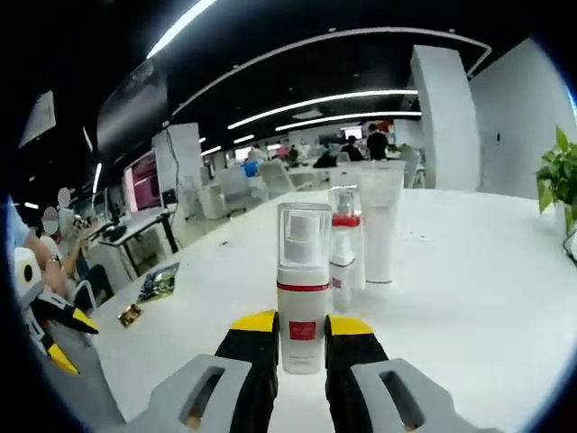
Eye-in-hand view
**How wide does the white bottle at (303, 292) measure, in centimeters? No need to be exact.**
3 centimeters

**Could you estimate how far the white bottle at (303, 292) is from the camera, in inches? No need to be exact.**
4 inches

